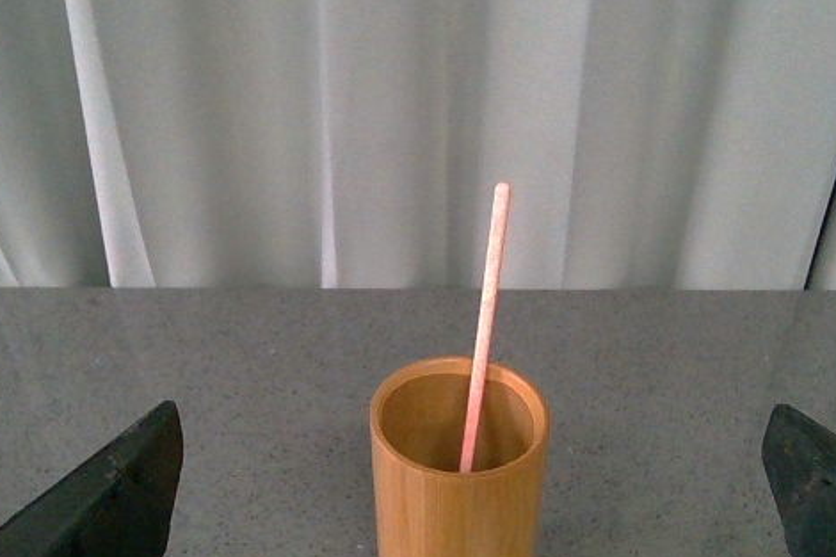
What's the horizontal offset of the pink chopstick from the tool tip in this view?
It comes to 3.4 centimeters right.

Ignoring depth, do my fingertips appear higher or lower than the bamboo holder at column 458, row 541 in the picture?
In the picture, the fingertips appear higher than the bamboo holder at column 458, row 541.

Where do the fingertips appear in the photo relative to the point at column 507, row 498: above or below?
The fingertips appear above the point at column 507, row 498 in the photo.

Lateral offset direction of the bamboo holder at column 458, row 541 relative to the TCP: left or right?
Pretty sure it's right.

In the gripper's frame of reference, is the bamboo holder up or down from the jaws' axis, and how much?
That's 19.4 centimeters down, gripper frame.

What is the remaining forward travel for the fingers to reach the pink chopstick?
That'd be 21.6 centimeters.

